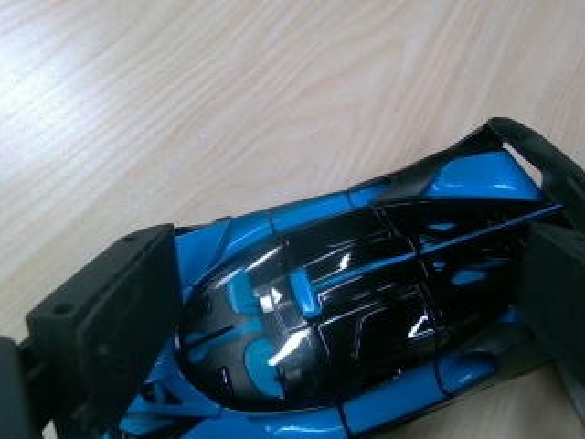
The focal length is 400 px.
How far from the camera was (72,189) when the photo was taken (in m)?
0.150

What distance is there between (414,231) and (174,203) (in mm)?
87

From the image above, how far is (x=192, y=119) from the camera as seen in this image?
0.552 feet

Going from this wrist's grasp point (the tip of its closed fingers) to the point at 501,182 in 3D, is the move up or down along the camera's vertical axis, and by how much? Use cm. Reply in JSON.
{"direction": "up", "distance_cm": 1.9}

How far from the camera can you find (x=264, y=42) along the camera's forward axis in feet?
0.643

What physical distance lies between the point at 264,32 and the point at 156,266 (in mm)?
159

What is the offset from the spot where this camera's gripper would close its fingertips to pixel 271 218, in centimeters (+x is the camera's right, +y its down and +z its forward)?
(-2.1, -0.8, 0.0)

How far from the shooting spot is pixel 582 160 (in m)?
0.156

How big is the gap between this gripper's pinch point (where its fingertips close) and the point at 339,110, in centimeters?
8.0

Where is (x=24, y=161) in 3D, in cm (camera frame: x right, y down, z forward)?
(-10.3, -2.2, 15.7)

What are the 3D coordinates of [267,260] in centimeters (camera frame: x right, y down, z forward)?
(-0.6, 1.0, 10.1)

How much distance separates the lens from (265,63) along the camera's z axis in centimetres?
18.8

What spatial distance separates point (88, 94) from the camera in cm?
17.7

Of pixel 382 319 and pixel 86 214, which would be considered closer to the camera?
pixel 382 319

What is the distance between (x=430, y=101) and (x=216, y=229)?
0.387ft

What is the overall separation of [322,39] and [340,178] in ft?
0.288

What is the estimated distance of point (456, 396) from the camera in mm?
90

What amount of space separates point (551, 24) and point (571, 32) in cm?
1.1

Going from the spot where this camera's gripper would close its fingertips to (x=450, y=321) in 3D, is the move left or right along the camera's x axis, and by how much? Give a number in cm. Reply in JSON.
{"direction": "right", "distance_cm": 2.2}

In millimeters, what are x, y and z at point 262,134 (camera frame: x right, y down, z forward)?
(-12, -35, 164)

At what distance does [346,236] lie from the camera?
3.90 inches

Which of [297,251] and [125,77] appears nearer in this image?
[297,251]

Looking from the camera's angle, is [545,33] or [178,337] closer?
[178,337]

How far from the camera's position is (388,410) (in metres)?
0.089

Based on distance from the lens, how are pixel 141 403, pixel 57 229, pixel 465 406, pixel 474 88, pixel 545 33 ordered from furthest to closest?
pixel 545 33
pixel 474 88
pixel 57 229
pixel 465 406
pixel 141 403

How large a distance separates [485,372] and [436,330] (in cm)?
1.6

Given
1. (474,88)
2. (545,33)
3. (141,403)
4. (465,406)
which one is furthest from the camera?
(545,33)
